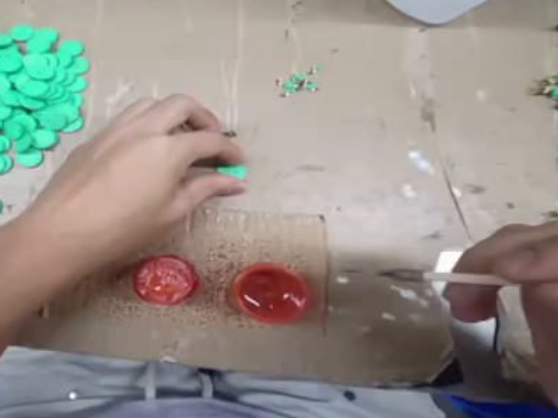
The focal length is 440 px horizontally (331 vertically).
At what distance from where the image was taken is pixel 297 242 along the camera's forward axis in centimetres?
27.7

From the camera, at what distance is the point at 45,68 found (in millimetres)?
253

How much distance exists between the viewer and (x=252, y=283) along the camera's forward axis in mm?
268

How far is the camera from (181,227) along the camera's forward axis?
0.265 metres

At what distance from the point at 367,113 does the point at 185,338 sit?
0.707ft

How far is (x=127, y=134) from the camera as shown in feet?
0.655

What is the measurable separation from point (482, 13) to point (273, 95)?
0.551ft

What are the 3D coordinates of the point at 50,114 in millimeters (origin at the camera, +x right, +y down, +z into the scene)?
(-146, -80, 252)

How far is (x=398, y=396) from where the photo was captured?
39.9 cm

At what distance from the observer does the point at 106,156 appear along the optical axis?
19.4cm

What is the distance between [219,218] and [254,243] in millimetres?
28

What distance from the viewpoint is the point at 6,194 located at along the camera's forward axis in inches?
9.88

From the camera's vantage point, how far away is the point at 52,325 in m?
0.245

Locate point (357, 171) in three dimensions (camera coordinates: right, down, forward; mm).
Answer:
(46, -32, 294)

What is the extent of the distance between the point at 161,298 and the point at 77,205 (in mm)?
79

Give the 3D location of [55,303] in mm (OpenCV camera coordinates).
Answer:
(-130, 75, 243)
